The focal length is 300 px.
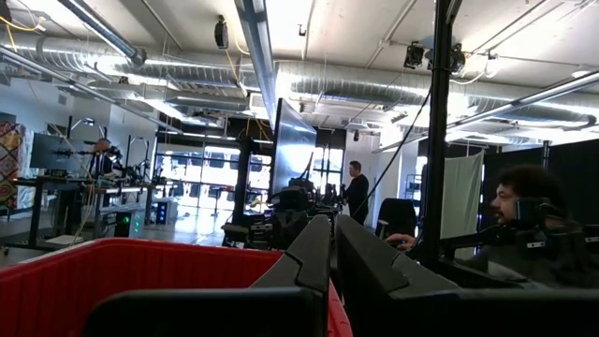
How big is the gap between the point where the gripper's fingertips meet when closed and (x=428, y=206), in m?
0.718

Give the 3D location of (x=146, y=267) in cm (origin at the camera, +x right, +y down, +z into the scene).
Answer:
(-30.5, 18.8, 59.1)

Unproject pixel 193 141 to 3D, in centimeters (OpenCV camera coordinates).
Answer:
(-212.6, -58.1, 592.2)

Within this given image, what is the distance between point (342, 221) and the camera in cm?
9.9

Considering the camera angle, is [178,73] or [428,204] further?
[178,73]

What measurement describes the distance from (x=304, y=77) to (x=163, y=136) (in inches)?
130.04

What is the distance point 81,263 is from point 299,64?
162.21 inches

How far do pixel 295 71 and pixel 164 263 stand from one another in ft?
13.053

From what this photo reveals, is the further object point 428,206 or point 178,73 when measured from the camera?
point 178,73

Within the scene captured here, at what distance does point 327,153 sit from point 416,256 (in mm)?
5301

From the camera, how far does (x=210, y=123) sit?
19.647 feet

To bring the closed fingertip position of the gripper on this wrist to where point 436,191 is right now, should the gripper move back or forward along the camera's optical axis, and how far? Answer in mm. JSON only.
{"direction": "forward", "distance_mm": 639}

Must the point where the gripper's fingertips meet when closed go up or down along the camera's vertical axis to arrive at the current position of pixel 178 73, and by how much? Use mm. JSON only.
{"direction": "up", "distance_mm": 1415}

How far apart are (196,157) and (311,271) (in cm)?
614.3

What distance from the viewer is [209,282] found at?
599 millimetres

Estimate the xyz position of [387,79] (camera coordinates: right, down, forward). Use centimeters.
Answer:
(121.9, -132.4, 433.2)

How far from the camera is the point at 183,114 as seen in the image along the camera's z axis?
5.970 metres

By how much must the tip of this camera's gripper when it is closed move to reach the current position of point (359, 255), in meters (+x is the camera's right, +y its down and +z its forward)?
(0.004, 0.002, -0.034)

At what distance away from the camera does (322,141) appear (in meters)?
6.082

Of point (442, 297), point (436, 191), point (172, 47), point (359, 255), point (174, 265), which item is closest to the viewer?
point (442, 297)

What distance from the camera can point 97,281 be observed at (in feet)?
1.810

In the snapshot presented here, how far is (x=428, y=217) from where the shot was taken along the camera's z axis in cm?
75.5

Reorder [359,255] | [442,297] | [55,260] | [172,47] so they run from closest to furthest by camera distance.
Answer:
[442,297], [359,255], [55,260], [172,47]

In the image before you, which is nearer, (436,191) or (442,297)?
(442,297)

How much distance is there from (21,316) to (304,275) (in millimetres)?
525

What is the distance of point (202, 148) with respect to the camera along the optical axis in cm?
589.8

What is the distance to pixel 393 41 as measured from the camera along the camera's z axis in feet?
12.005
